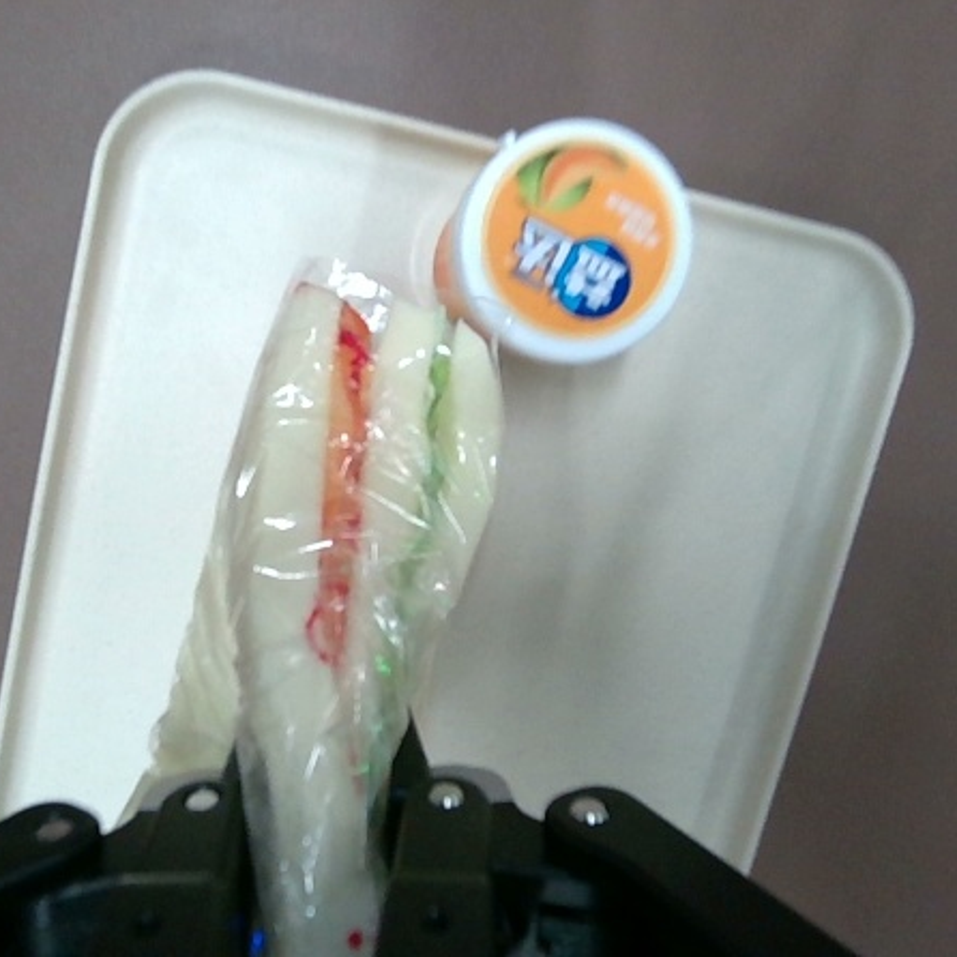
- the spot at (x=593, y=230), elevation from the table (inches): 3.3
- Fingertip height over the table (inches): 4.9
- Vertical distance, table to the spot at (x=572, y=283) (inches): 3.3
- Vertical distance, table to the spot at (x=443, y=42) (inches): 0.0
